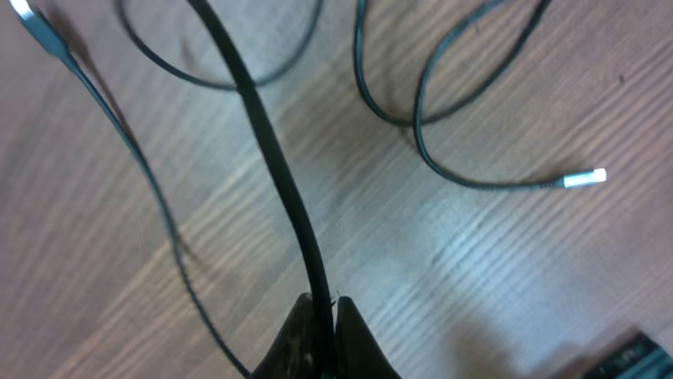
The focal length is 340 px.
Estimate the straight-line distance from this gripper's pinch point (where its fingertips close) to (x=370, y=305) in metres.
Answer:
0.203

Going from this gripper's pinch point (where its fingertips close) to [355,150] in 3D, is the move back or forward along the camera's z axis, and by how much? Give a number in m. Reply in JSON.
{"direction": "forward", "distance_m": 0.151}

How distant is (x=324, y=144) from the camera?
0.796 ft

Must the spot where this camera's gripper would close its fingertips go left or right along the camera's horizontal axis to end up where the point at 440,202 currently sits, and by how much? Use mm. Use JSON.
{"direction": "right", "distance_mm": 82}

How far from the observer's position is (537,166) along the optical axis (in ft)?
0.843

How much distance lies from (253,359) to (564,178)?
28.9cm

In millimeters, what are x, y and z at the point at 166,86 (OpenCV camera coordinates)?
(-111, -67, 225)

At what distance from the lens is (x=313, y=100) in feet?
0.766

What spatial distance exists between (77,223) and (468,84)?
0.983ft

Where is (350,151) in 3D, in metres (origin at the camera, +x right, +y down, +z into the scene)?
(0.012, -0.026, 0.245)

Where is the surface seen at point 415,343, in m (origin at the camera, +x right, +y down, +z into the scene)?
(0.073, 0.137, 0.299)

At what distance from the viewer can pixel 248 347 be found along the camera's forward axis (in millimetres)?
290

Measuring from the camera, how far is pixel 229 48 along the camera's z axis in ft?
0.724

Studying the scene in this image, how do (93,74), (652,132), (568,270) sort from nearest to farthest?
(93,74), (652,132), (568,270)

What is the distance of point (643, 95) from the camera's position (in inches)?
9.67

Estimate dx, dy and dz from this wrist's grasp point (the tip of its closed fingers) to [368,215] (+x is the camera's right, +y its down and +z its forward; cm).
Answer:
(2.7, -1.4, 16.6)

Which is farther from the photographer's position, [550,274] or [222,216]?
[550,274]

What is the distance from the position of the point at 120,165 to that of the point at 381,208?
19.0cm

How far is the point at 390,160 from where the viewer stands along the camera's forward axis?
249mm

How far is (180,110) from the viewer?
9.06 inches

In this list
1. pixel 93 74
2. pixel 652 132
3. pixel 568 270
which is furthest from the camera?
pixel 568 270

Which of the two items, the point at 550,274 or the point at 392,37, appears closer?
the point at 392,37

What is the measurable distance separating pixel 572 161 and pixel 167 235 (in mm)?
312

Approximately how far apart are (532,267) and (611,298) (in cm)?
8.5

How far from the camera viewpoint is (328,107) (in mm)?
235

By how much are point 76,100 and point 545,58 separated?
319 millimetres

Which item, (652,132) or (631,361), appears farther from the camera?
(631,361)
